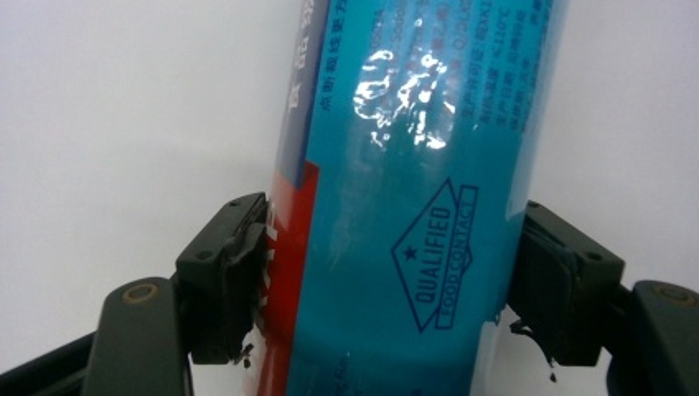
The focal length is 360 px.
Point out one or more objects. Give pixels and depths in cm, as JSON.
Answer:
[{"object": "tube", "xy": [412, 165], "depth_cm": 6.0}]

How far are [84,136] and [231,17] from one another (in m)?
0.073

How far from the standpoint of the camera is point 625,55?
11.7cm

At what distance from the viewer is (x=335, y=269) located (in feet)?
0.209

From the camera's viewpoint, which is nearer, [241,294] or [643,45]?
[241,294]

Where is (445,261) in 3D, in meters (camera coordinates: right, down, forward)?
(0.017, 0.011, 0.063)

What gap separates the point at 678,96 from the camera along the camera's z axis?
0.382 feet

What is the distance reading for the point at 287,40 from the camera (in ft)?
0.415

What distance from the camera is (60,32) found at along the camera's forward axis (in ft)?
0.445

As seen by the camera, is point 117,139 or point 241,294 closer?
point 241,294

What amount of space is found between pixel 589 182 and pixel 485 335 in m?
0.084

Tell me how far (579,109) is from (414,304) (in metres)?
0.099

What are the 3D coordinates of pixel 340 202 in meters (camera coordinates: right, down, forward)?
(-0.001, 0.001, 0.062)

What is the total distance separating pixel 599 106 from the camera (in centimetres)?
11.9

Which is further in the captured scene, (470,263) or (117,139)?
(117,139)

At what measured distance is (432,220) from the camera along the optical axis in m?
0.061

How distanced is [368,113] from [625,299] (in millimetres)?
59

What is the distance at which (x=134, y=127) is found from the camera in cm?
13.5
